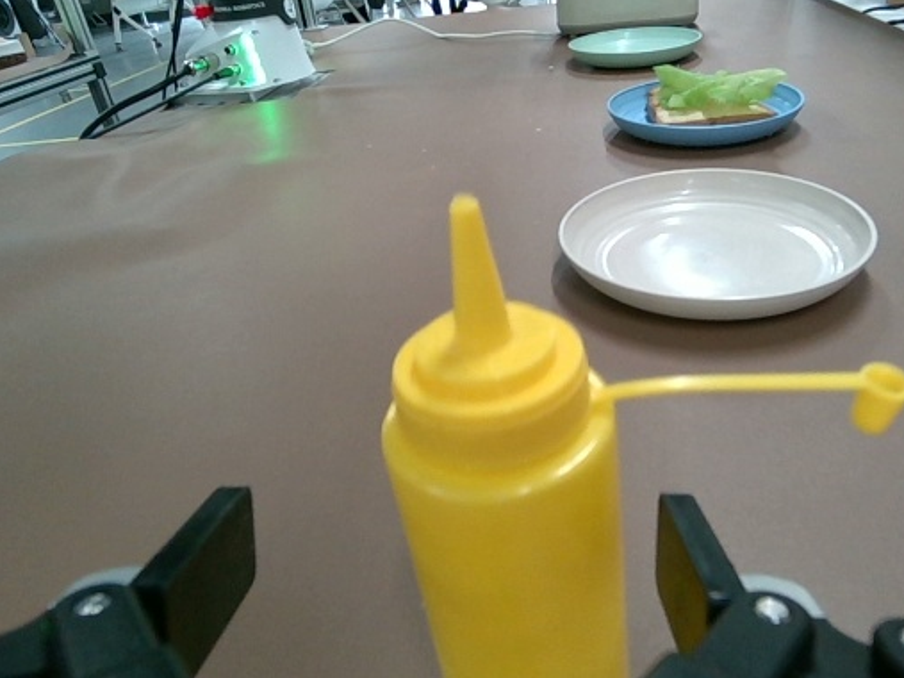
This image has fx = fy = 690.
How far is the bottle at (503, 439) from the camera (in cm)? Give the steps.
Physical size ≈ 4.4 cm
Opposite edges: (384, 445), (614, 434)
Apparent size = √((614 − 384)² + (445 − 434)²) = 230 px
Distance = focal length × physical size / apparent size = 690 × 4.4 / 230 = 13.2 cm
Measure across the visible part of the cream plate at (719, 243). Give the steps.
Physical size ≈ 19.4 cm
Opposite edges: (560, 243), (876, 243)
Apparent size = 876 − 560 = 316 px
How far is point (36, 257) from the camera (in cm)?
59.1
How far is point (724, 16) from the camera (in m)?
1.293
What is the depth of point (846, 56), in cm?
93.1
